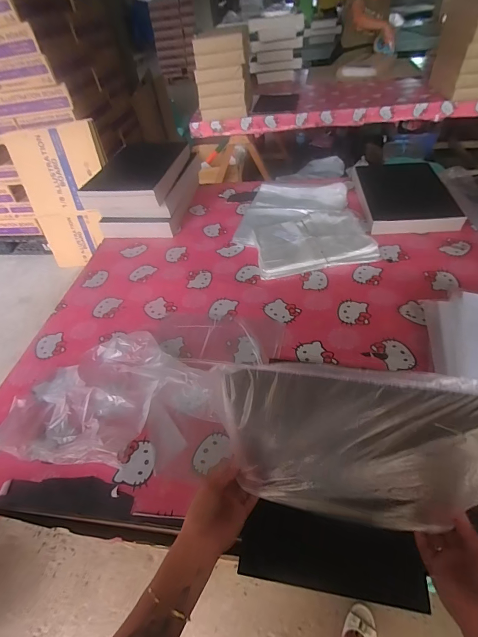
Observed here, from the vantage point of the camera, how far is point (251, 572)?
504 millimetres

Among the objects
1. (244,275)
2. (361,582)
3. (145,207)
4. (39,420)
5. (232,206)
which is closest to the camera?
(361,582)

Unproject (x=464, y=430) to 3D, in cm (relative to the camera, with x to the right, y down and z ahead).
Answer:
(17.3, 8.6, 26.1)

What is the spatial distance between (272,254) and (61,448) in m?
0.718

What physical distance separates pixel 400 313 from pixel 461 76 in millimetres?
1906

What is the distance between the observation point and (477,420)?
250 millimetres

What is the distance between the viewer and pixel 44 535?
1.396m

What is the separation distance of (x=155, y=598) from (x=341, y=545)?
28.8 cm

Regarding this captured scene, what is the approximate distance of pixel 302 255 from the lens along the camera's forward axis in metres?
0.987

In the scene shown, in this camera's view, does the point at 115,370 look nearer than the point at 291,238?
Yes

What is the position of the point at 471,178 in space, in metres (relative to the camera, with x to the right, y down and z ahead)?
(0.811, -0.487, 1.188)

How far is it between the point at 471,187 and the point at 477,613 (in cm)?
124.3

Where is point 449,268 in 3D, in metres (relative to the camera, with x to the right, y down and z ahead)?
(0.567, -0.135, 0.920)

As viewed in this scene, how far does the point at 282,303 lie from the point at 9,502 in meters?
0.698

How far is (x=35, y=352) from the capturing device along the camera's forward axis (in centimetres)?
85.3

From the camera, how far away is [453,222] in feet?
3.376

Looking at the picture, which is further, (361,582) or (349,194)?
(349,194)

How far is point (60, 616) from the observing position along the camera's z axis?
123.5 centimetres

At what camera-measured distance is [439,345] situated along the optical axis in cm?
67.6

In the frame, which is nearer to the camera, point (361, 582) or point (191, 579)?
point (191, 579)

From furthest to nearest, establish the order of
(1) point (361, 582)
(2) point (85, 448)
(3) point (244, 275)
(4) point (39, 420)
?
(3) point (244, 275) > (4) point (39, 420) > (2) point (85, 448) > (1) point (361, 582)

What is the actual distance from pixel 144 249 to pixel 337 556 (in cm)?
100.2

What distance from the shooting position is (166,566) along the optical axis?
1.351 ft
